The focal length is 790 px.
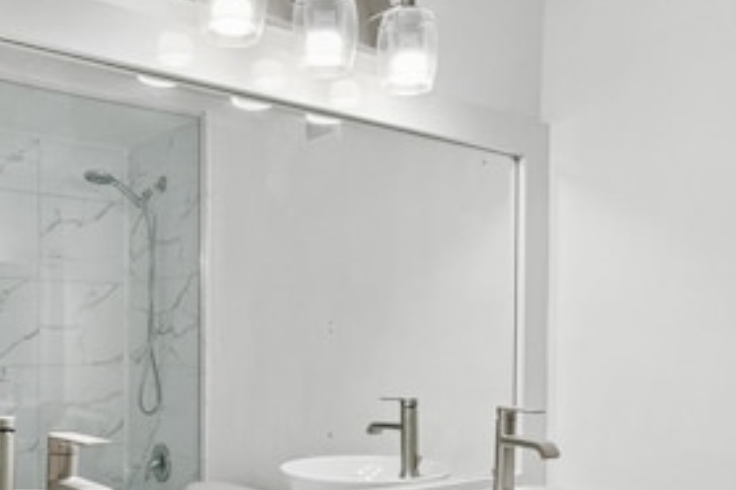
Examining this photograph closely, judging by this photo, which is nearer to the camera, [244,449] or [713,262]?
[244,449]

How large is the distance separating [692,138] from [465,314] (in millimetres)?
638

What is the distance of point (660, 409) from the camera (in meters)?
1.84

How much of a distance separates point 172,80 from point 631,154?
1100 mm

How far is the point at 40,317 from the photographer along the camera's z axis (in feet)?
4.20

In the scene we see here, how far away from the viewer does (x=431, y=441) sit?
184cm

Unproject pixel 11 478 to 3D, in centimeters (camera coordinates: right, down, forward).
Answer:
(-57, 38, 119)

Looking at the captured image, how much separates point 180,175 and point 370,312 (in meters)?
0.55

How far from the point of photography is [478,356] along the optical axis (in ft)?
6.51

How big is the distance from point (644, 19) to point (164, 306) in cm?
131

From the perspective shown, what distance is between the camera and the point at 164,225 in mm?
1454

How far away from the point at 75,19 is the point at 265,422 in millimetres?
815

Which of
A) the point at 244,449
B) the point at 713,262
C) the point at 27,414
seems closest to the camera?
the point at 27,414

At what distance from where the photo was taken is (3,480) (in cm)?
118

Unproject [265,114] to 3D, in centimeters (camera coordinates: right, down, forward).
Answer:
(-21, -26, 164)

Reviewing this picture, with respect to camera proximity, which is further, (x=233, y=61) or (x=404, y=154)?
(x=404, y=154)

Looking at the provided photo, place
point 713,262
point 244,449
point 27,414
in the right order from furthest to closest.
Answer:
point 713,262 > point 244,449 > point 27,414

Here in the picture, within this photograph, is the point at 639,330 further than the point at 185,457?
Yes

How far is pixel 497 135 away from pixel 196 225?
2.79ft

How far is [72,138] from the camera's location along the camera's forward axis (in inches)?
53.3

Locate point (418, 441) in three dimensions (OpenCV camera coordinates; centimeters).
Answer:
(11, 47, 182)

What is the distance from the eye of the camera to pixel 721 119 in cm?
182

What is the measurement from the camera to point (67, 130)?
4.43 ft
